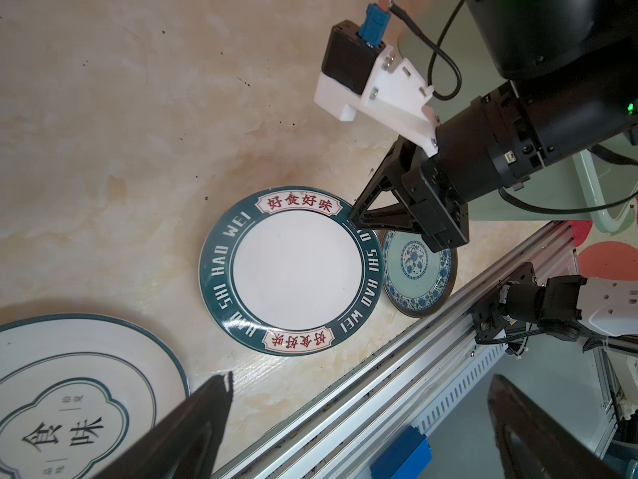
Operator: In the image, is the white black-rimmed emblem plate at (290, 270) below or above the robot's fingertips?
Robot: above
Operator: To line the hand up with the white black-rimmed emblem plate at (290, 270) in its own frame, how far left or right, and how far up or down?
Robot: left 2.9 in and down 2.9 in
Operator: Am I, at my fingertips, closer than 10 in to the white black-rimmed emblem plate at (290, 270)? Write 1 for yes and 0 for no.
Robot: 1
